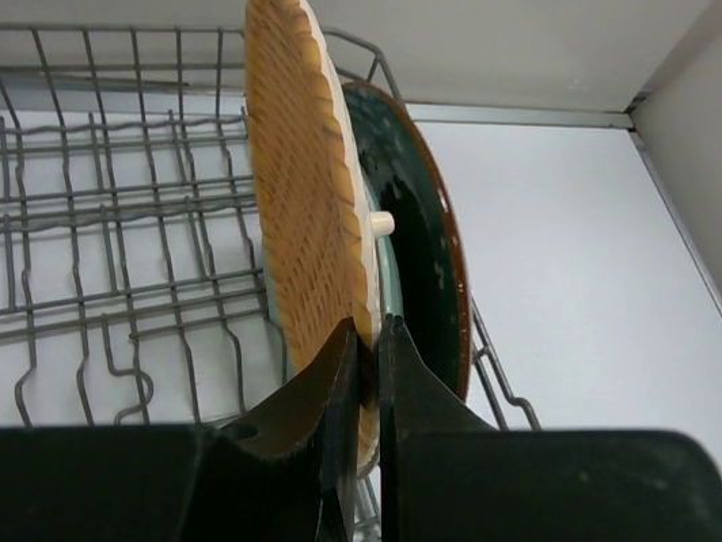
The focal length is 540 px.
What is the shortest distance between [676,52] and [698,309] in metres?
0.29

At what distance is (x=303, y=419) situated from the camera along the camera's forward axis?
81mm

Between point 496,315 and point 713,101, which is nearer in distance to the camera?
point 496,315

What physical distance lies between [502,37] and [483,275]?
0.772 feet

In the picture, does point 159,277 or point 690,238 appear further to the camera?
point 690,238

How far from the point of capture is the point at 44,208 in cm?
38.7

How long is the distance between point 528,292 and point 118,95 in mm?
381

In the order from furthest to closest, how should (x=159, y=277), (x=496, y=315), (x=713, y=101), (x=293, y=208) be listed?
(x=713, y=101) → (x=496, y=315) → (x=159, y=277) → (x=293, y=208)

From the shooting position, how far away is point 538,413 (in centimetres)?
40.8

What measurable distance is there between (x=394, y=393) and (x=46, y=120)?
1.419 ft

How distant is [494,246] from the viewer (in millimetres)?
474

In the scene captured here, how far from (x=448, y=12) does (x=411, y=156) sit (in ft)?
1.02

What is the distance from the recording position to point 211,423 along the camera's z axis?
0.35m

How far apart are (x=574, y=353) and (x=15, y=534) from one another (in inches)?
18.10

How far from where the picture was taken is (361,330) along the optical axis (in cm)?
12.7

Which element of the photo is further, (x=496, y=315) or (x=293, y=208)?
(x=496, y=315)

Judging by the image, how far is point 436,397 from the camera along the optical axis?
3.51 inches

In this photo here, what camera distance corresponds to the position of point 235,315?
1.254 feet

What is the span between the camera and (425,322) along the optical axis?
21.7 centimetres

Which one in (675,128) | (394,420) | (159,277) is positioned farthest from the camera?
(675,128)

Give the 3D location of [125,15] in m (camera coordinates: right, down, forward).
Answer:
(-0.179, -0.194, 0.410)

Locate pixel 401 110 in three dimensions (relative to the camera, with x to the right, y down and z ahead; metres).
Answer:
(0.017, -0.069, 0.230)

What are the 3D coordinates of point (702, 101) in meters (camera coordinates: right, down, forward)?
(0.381, -0.189, 0.569)
